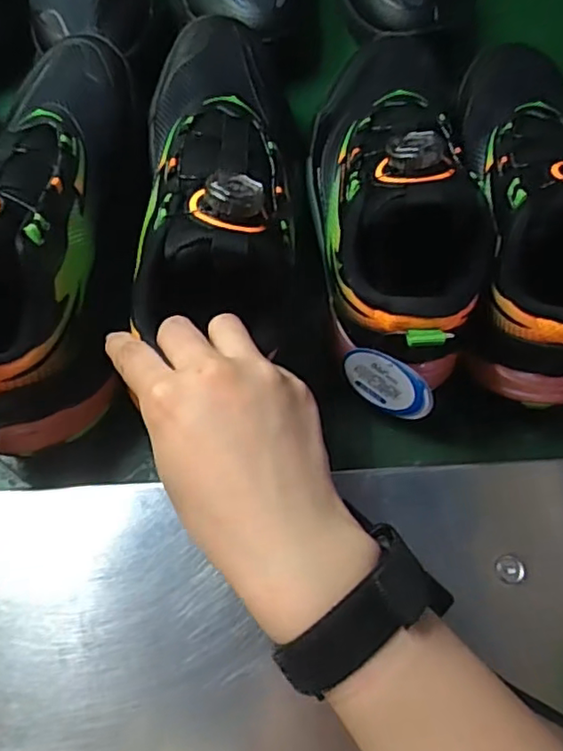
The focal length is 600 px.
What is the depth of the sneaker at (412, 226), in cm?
36.1
